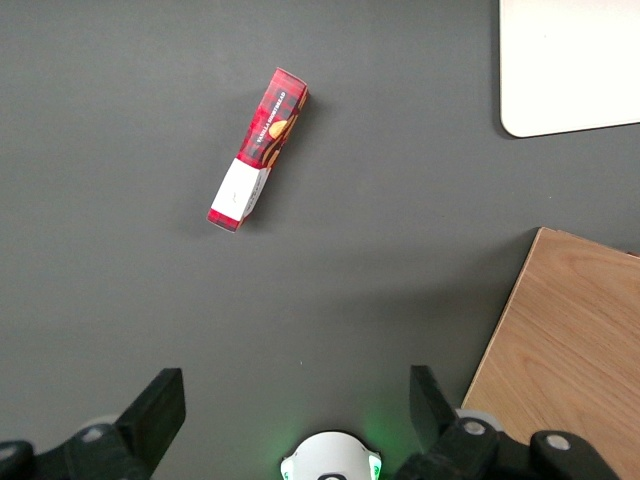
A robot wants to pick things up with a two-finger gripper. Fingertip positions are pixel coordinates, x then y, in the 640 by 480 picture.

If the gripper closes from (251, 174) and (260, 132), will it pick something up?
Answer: No

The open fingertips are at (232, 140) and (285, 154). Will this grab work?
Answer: Yes

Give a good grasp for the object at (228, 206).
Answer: [[236, 143], [274, 163]]

